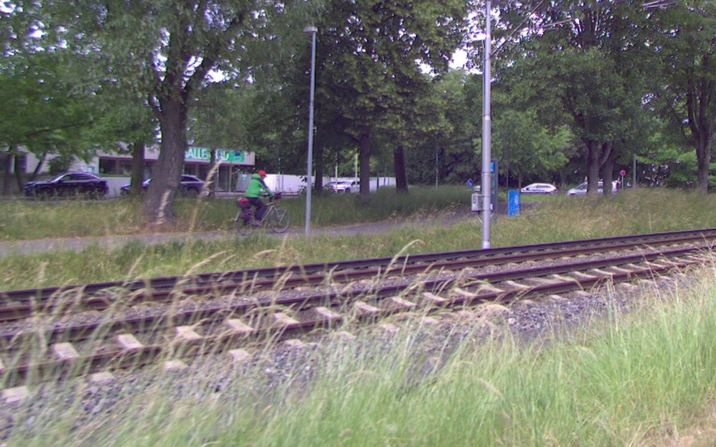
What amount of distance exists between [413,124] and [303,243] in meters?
8.30

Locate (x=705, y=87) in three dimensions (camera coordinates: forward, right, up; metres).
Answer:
(33.46, 18.97, 7.09)

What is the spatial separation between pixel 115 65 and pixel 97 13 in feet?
4.86

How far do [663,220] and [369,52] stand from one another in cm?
1467

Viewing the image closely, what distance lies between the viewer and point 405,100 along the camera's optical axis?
2500 centimetres

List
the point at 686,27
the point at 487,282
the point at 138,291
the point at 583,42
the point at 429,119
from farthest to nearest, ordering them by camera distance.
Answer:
the point at 686,27, the point at 583,42, the point at 429,119, the point at 487,282, the point at 138,291

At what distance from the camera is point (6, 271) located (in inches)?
555

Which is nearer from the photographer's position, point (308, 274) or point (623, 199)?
point (308, 274)

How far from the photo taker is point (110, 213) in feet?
66.2

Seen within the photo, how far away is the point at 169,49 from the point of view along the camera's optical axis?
19387 mm

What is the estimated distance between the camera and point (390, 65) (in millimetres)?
24829

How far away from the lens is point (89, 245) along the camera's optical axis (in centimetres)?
1521

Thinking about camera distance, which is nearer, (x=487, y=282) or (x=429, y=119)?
(x=487, y=282)

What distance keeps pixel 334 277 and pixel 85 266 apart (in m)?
6.29

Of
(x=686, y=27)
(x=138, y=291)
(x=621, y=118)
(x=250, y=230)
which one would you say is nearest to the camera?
(x=138, y=291)

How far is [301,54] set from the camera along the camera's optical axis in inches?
1028

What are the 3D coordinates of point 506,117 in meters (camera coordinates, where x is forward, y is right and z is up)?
(24.84, 5.82, 3.96)

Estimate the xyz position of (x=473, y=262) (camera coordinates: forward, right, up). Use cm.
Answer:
(1369, 246, -81)

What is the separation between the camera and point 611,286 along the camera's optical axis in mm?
10565

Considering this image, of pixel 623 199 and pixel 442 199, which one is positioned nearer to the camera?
pixel 623 199

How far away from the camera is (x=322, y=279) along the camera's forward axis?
1157 centimetres

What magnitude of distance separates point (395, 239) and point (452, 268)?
6.83 metres

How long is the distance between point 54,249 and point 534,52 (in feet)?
60.9
